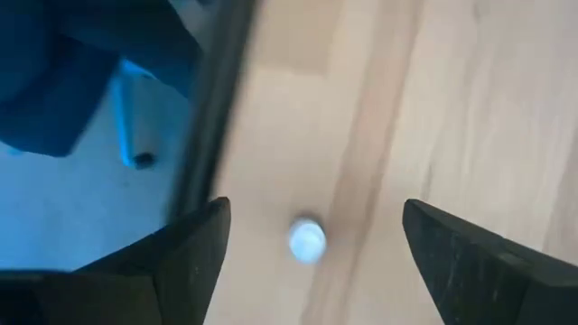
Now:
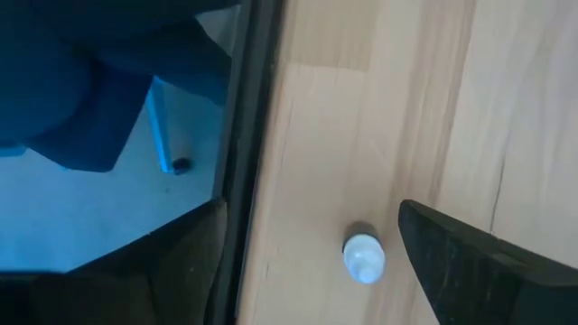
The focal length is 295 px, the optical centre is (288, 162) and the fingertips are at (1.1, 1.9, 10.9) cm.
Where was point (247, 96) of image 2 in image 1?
[215, 92]
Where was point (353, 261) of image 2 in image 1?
[299, 245]
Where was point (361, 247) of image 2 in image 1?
[305, 231]
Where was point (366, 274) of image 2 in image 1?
[308, 256]
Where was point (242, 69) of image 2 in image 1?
[213, 67]
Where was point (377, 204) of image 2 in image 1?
[323, 196]
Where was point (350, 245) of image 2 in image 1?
[296, 231]
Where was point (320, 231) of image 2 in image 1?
[269, 217]
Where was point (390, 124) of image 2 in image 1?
[340, 125]
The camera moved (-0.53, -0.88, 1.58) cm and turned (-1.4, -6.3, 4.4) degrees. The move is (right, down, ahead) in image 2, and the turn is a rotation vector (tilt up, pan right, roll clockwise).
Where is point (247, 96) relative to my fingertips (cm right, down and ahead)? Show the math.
Same point in image 1: (215, 92)
Lens distortion: small
Corrected for the turn = (215, 92) rotated by (1.4, 6.3, -4.4) degrees = (243, 90)
Parallax in y = 90 - 96 = -6 px, too small to triangulate
Depth by eye ≈ 15.7 cm
Right of the camera = (x - centre x) × depth / focal length = (247 - 288) × 15.7 / 295 = -2.2 cm
Down from the camera = (y - centre y) × depth / focal length = (96 - 162) × 15.7 / 295 = -3.5 cm
From the fingertips = (right, down, depth) - fingertips = (-2.2, -3.5, 15.7) - (1.1, 1.9, 10.9) = (-3.3, -5.4, 4.8) cm
Between the fingers? no
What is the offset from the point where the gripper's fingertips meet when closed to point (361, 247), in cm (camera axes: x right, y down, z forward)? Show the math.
Same point in image 1: (305, 231)
Lens distortion: small
Corrected for the turn = (305, 231) rotated by (1.4, 6.3, -4.4) degrees = (343, 222)
Parallax in y = 222 - 247 = -25 px
Pixels from centre = 222 - 162 = 60 px
Depth = (focal length × move down - pixels from centre × move ahead) / parallax = (295 × (-0.88) - 60 × 1.58) / (-25) = (-259.6 - 94.8) / (-25) = -354.4 / (-25) = 14.2 cm
Right of the camera = (x - centre x) × depth / focal length = (361 - 288) × 14.2 / 295 = 3.5 cm
Down from the camera = (y - centre y) × depth / focal length = (247 - 162) × 14.2 / 295 = 4.1 cm
From the fingertips = (right, down, depth) - fingertips = (3.5, 4.1, 14.2) - (1.1, 1.9, 10.9) = (2.4, 2.2, 3.3) cm
Between the fingers? no
